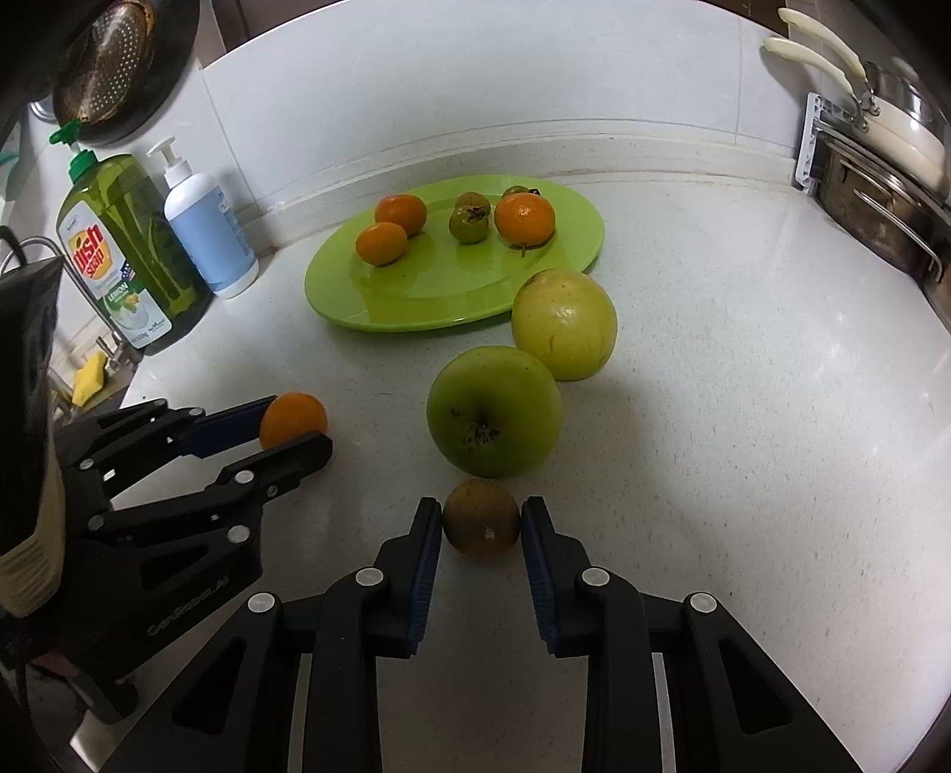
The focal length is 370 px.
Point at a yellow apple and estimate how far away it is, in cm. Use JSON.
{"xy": [563, 324], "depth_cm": 14.3}
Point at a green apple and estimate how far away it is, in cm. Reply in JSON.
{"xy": [494, 411], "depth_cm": 12.2}
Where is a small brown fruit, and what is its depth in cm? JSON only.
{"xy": [482, 527], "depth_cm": 11.5}
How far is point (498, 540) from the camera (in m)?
0.115
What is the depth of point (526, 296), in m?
0.152
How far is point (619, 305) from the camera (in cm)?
20.1
